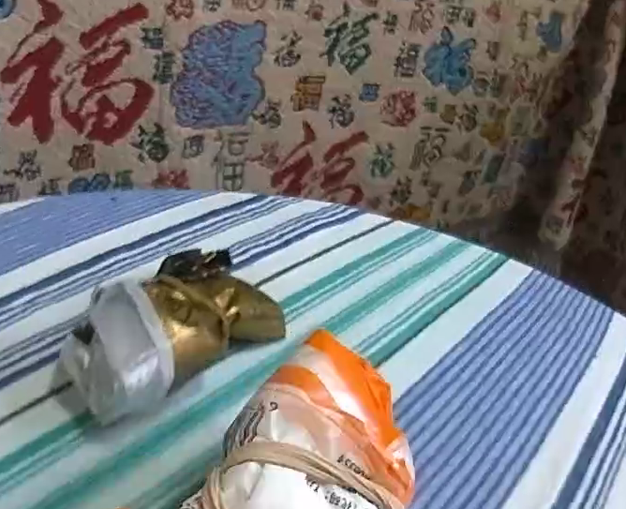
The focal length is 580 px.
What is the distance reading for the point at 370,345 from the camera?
8.78 inches

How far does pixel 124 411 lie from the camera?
151 mm

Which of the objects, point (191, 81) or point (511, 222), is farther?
point (511, 222)

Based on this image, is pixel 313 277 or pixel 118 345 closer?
pixel 118 345

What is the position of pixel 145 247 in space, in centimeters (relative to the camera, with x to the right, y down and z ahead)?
(-7.3, -0.4, 25.0)

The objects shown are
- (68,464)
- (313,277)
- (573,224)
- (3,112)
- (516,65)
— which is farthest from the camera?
(573,224)

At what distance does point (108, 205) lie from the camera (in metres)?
0.278

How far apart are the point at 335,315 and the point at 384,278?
0.042 m

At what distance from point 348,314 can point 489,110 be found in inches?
20.36

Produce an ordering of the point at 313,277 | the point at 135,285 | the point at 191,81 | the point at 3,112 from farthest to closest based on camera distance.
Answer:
the point at 191,81
the point at 3,112
the point at 313,277
the point at 135,285

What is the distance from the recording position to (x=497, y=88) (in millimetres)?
654

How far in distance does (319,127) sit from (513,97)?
0.915ft

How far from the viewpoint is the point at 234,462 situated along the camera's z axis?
11.1cm

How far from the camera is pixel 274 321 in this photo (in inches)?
8.13

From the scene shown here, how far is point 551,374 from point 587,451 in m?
0.043

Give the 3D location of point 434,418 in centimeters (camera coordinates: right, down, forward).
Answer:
(4.3, 5.5, 19.4)

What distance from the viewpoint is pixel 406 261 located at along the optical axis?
286 mm

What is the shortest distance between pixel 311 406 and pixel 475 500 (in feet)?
0.262

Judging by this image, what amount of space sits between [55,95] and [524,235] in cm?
66.1

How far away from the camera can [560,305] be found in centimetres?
28.6

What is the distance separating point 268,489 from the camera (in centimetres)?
10.5

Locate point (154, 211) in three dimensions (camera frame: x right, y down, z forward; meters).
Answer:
(-0.077, -0.023, 0.281)

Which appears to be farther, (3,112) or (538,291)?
(3,112)
